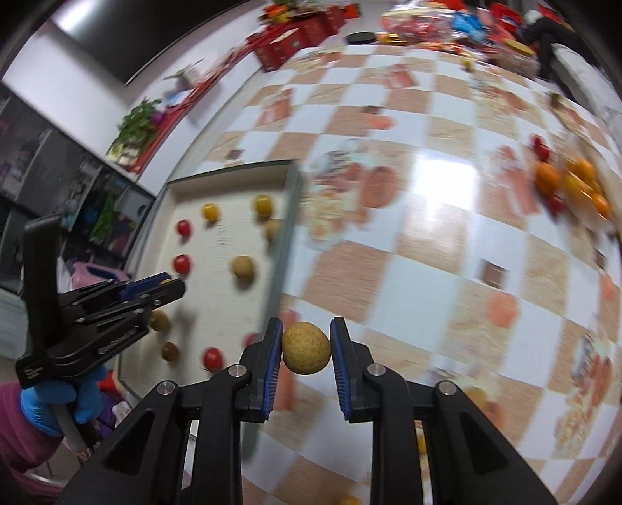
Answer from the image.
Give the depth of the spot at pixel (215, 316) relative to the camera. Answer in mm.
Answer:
233 millimetres
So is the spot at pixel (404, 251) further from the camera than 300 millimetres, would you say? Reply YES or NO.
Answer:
NO
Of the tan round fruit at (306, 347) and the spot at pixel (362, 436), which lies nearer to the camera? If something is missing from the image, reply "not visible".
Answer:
the tan round fruit at (306, 347)
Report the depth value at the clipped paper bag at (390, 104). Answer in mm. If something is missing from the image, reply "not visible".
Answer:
not visible
